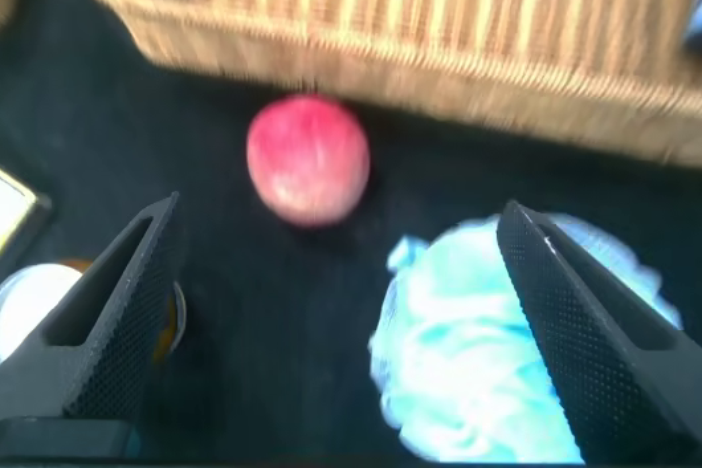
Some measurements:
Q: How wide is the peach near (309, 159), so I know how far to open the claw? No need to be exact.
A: 7 centimetres
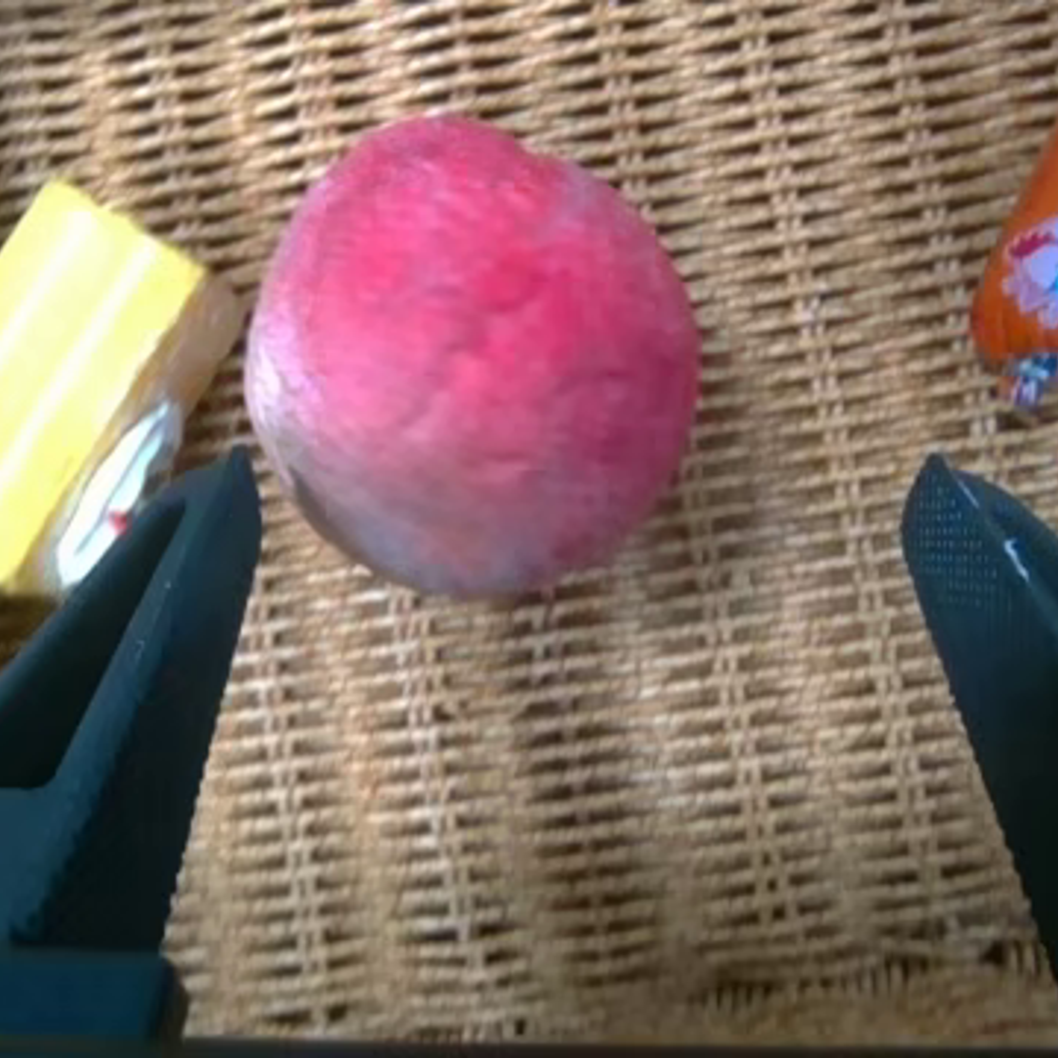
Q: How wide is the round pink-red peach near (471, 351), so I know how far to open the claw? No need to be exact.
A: 6 centimetres
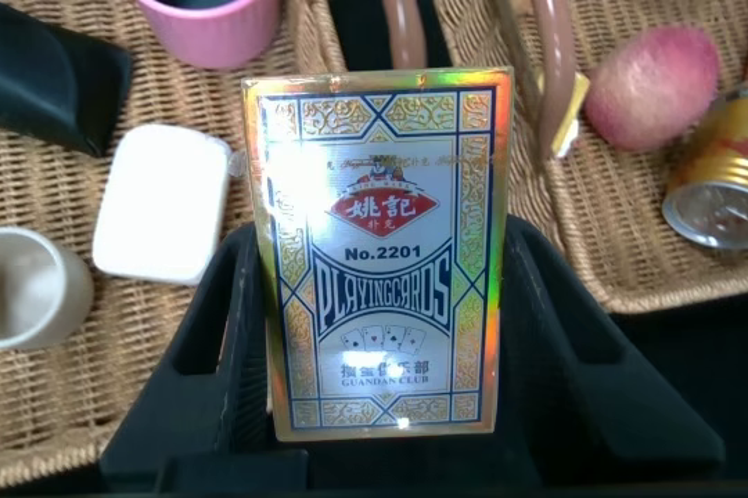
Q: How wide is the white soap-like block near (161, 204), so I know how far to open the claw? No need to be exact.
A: 6 centimetres
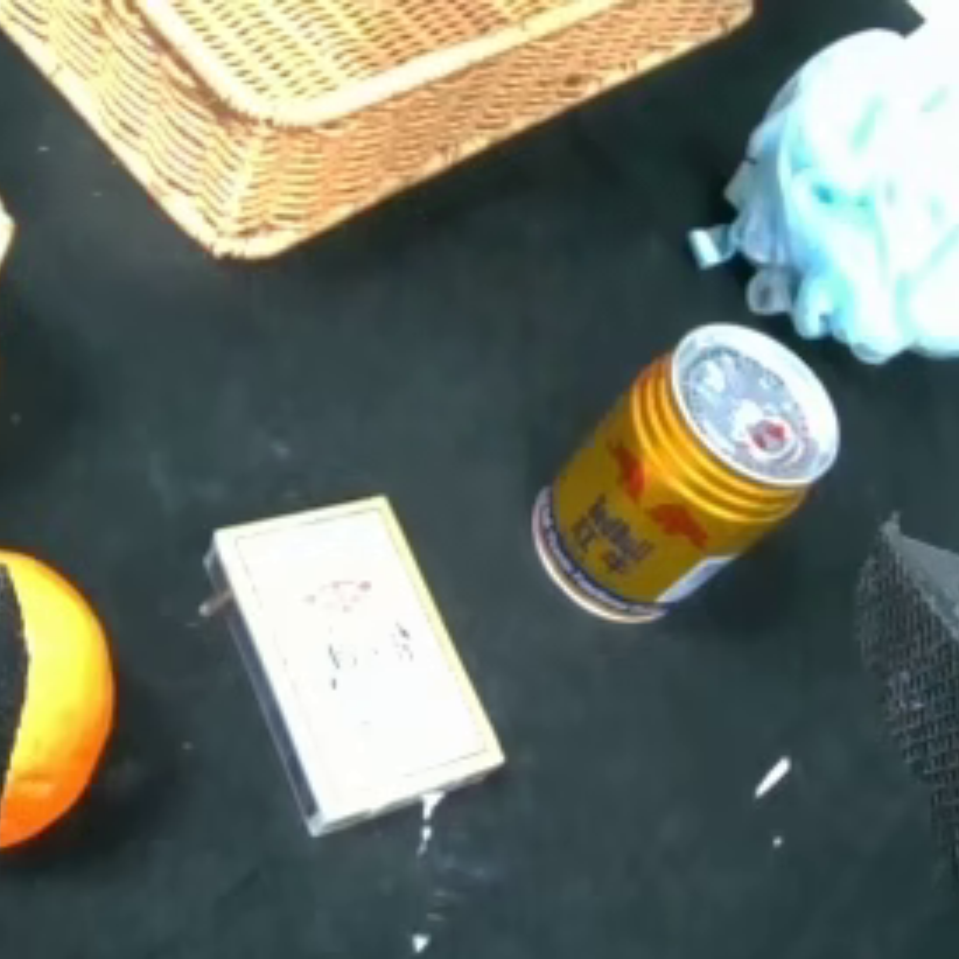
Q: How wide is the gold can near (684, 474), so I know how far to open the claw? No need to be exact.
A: 6 centimetres
